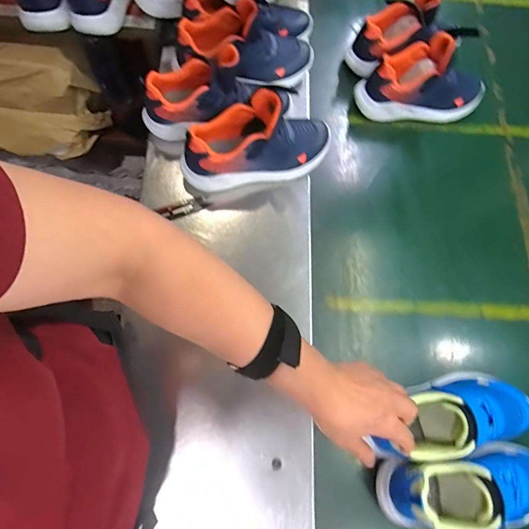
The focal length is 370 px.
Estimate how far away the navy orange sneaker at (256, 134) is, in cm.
55.4
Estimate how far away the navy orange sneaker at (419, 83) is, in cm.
66.1
